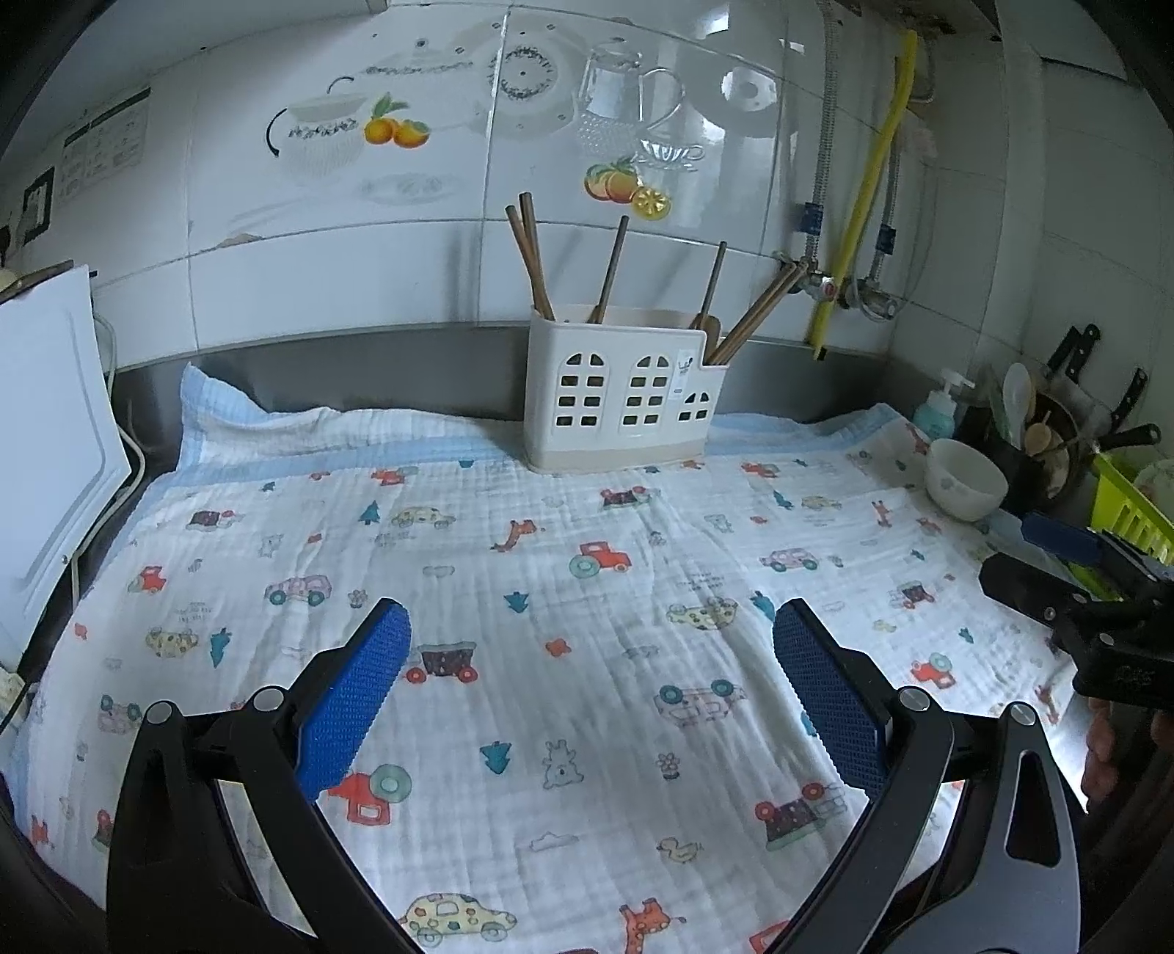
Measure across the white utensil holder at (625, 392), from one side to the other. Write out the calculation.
Actual size ~ 15.5 cm
Edge pixels: (621, 467), (630, 308)
Size in pixels = sqrt((630 - 621)**2 + (467 - 308)**2) = 159 px
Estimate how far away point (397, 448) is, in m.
0.411
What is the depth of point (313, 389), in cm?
39.7
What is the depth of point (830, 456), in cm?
51.9
